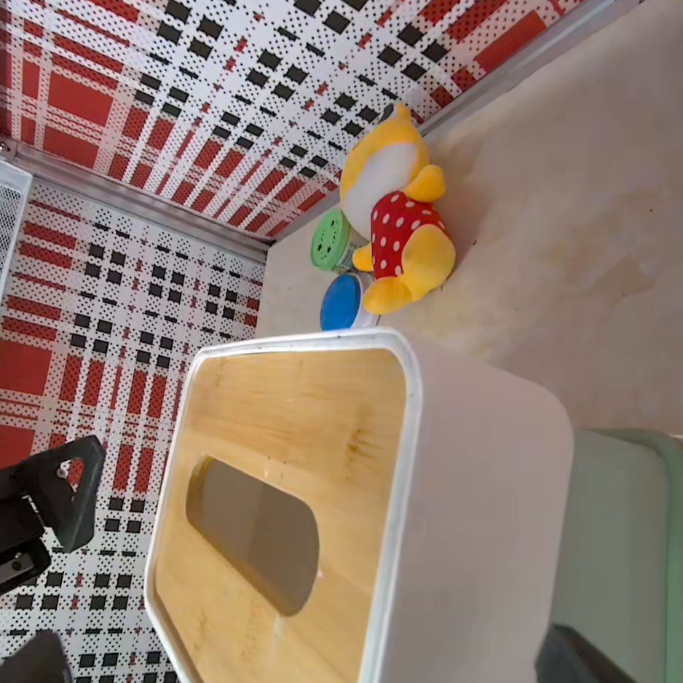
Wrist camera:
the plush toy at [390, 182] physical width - 3.9 inches
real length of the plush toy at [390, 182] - 6.5 inches
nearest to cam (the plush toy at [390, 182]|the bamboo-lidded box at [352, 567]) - the bamboo-lidded box
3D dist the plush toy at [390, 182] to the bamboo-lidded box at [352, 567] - 16.7 inches
